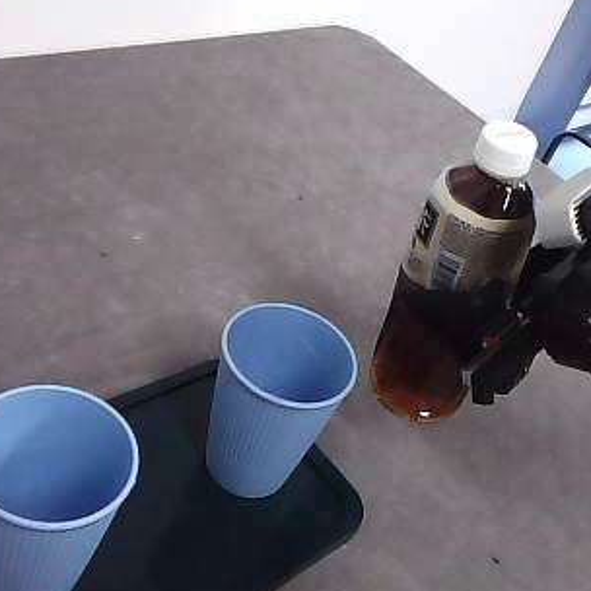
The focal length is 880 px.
For a two-finger grasp, how wide is the bottle at (463, 263)? (in cm)

6.6

Give the depth of the bottle at (463, 263) relative to the camera. (in cm)

52.5

How far away from the viewer does the blue cup at (47, 451) sit? (in cm)

46.3

